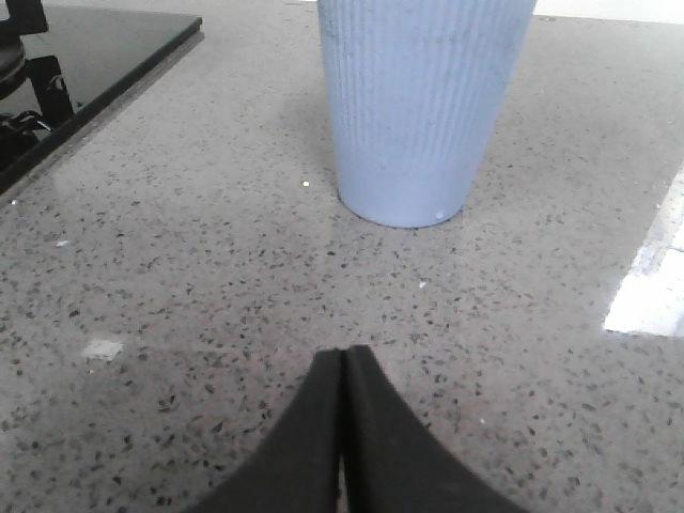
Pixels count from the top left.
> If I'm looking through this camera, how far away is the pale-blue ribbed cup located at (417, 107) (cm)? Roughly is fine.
18 cm
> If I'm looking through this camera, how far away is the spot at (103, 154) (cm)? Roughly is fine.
26 cm
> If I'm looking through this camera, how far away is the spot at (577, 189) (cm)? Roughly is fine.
25 cm
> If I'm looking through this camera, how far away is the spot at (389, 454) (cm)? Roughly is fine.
7 cm
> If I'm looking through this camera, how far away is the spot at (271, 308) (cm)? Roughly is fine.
18 cm
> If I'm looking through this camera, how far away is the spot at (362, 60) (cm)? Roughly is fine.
17 cm
